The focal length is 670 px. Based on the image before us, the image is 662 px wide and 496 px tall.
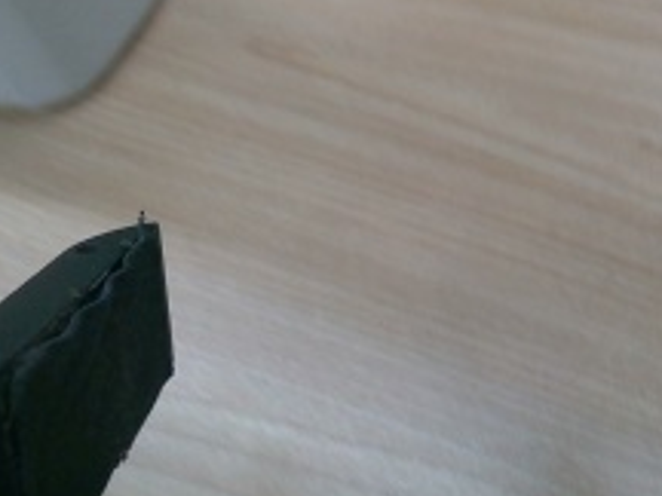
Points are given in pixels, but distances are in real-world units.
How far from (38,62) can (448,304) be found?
11.9 centimetres

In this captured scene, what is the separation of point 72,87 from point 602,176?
14.4 centimetres

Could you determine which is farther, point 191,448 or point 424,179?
point 424,179

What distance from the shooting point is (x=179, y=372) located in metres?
0.15

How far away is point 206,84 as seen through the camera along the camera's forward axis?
194 millimetres

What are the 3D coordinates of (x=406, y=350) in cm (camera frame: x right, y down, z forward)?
(1.8, 2.3, 15.3)

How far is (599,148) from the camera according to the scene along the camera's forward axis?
174 mm

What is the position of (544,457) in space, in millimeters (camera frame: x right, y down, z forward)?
(45, 44, 140)

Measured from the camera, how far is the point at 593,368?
0.483 feet

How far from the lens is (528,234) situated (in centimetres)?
16.4

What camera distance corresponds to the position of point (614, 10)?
0.20 metres

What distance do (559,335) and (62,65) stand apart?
142 mm

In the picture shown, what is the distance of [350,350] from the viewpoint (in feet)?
0.51

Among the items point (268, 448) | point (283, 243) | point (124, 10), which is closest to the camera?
point (268, 448)

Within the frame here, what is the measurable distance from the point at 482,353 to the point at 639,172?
0.07 m

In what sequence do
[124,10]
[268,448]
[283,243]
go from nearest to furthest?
1. [268,448]
2. [283,243]
3. [124,10]

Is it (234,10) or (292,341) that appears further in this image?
(234,10)

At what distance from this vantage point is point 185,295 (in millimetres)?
164

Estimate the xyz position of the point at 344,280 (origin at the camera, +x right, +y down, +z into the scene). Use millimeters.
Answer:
(4, 8, 162)

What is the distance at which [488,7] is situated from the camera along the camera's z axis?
20.2 centimetres

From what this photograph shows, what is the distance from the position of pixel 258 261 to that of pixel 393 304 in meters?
0.04

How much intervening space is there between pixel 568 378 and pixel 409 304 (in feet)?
0.13

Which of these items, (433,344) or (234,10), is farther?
(234,10)
